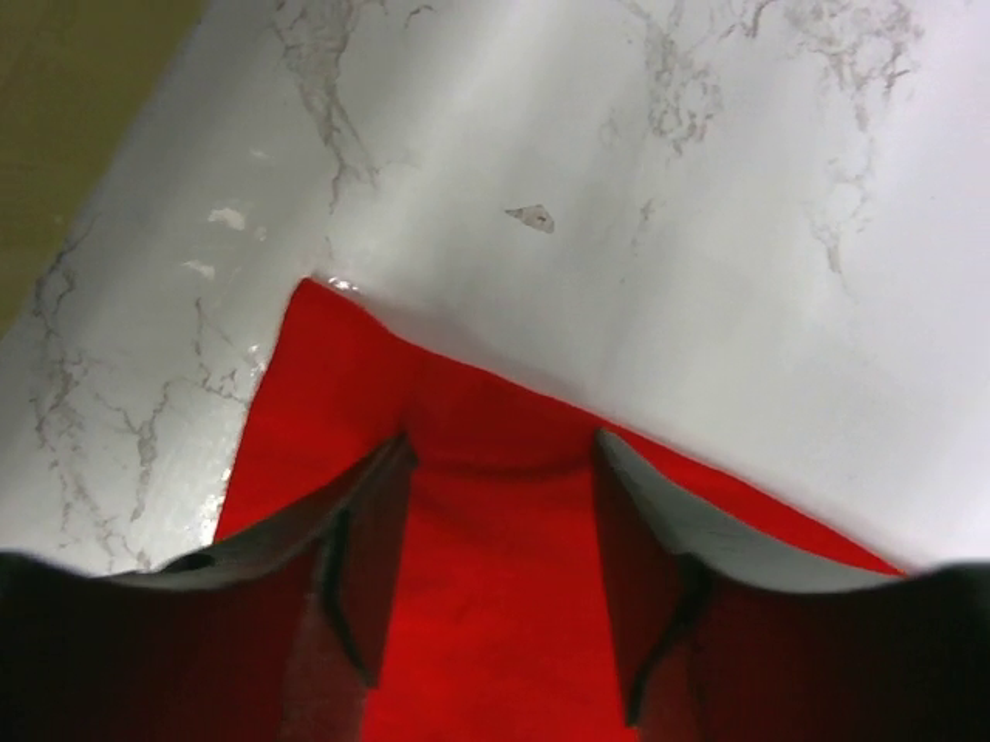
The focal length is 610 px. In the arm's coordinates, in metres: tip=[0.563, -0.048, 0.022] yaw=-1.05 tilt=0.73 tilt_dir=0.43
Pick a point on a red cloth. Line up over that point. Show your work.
Red cloth: pixel (500, 642)
Going straight down, the gripper lands at: (496, 446)
Error right in the picture: about 0.001 m
Error up in the picture: about -0.057 m
Picture right, in the arm's axes = (cos(yaw), sin(yaw)) = (cos(-1.05), sin(-1.05)) = (0.498, -0.867)
Picture up, in the arm's axes = (-sin(yaw), cos(yaw)) = (0.867, 0.498)
Move = error right * picture right + error up * picture up = 0.001 * (0.498, -0.867) + (-0.057) * (0.867, 0.498) = (-0.049, -0.029) m
New position = tip + move = (0.563, -0.048) + (-0.049, -0.029) = (0.514, -0.077) m
Distance to move = sqrt((-0.049)^2 + (-0.029)^2) = 0.057 m
Lined up to begin with (within 0.02 m)? 0.057 >= 0.02, so no
